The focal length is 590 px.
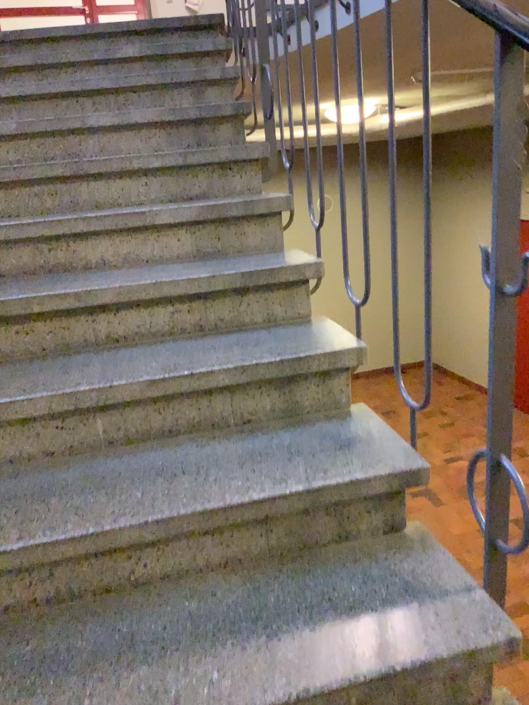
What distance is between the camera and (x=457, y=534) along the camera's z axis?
119 centimetres

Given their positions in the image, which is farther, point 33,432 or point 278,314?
point 278,314

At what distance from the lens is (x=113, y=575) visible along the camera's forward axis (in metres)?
1.13

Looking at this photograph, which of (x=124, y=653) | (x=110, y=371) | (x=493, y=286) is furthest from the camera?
(x=110, y=371)

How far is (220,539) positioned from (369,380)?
59cm

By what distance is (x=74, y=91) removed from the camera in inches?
99.0

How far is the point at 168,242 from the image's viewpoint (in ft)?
6.15

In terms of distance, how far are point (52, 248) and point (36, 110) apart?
0.90 m

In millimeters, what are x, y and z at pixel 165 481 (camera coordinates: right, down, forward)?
(-197, 276, 1183)

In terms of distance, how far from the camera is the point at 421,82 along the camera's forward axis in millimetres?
1328

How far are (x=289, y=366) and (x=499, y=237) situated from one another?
60 cm

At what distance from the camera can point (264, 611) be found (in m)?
1.05

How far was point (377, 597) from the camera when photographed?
3.48 feet

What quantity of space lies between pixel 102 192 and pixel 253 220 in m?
0.60

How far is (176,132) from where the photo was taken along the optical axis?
2297 millimetres

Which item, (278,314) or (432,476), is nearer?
(432,476)

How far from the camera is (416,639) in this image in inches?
37.8

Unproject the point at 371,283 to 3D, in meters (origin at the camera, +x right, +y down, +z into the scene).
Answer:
(0.26, -0.15, 1.40)

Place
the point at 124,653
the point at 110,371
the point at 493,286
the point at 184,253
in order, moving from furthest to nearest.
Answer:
the point at 184,253
the point at 110,371
the point at 124,653
the point at 493,286

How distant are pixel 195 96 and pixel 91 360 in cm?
138

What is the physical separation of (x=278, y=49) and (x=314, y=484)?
1421mm

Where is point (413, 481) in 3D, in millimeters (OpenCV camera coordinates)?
(300, 275, 1178)

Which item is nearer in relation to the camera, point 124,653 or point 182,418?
point 124,653
